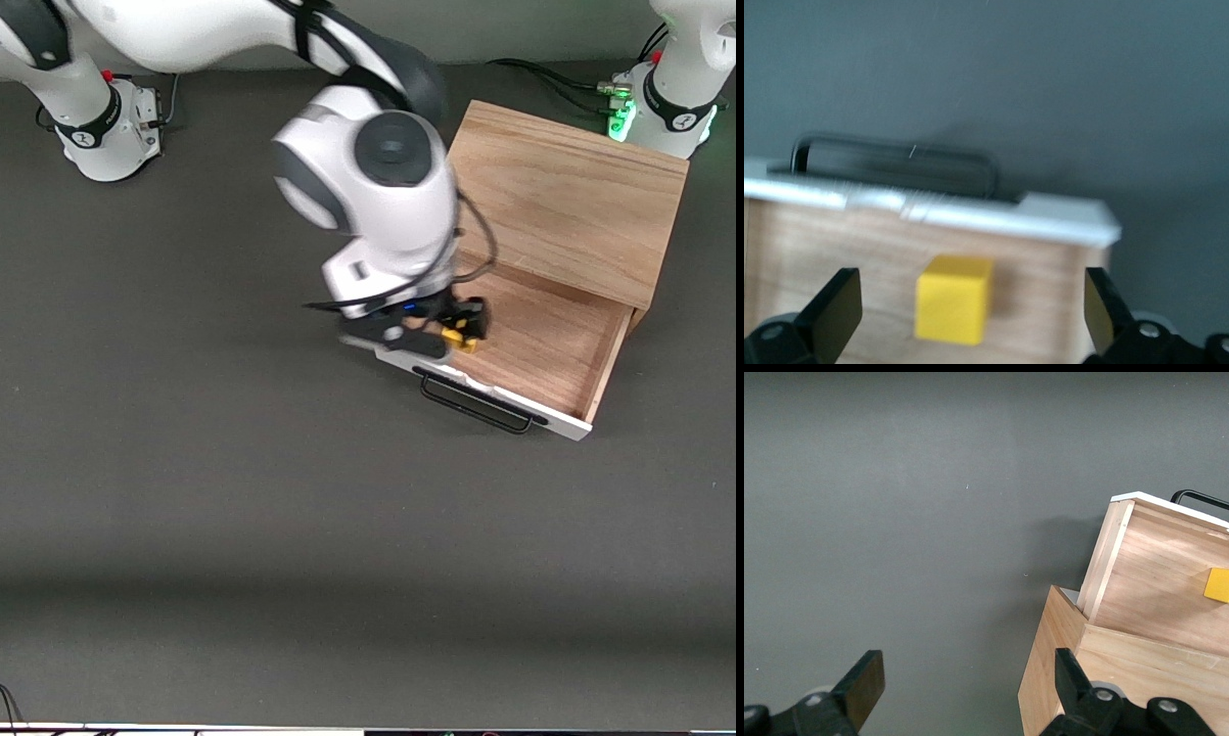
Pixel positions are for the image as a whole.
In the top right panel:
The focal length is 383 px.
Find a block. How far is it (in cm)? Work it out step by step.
Pixel: (955, 298)
Opposite edges: (950, 342), (956, 255)
Size in pixels = √((956 − 950)² + (342 − 255)²) = 87 px
Physical size ≈ 6.4 cm
Distance = focal length × physical size / size in pixels = 383 × 6.4 / 87 = 28.2 cm
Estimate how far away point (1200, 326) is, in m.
0.416
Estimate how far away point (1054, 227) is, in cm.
24.1
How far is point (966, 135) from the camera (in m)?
0.415
